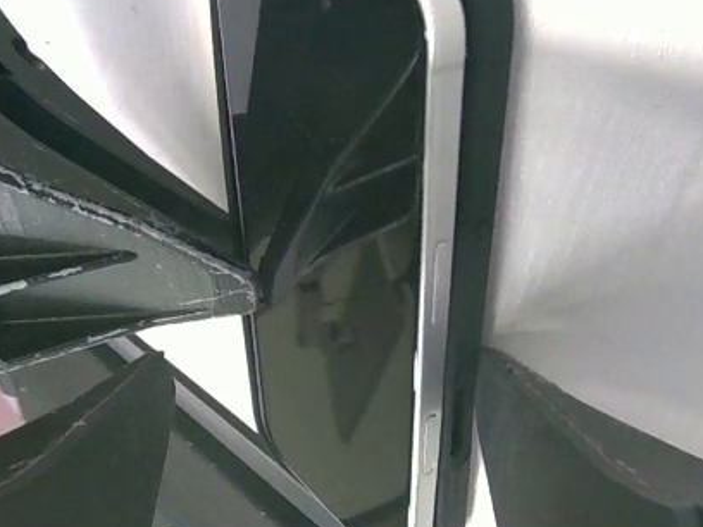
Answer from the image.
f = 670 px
Distance from camera: which is greater, the spot at pixel (388,440) or the spot at pixel (447,159)?
Options: the spot at pixel (388,440) | the spot at pixel (447,159)
the spot at pixel (388,440)
What's the distance to the spot at pixel (57,18) from the camera position?
Options: 18.7 inches | 13.0 inches | 9.0 inches | 6.3 inches
9.0 inches
Tell me if the spot at pixel (71,285) is farther away than the spot at pixel (154,446).
Options: Yes | No
Yes
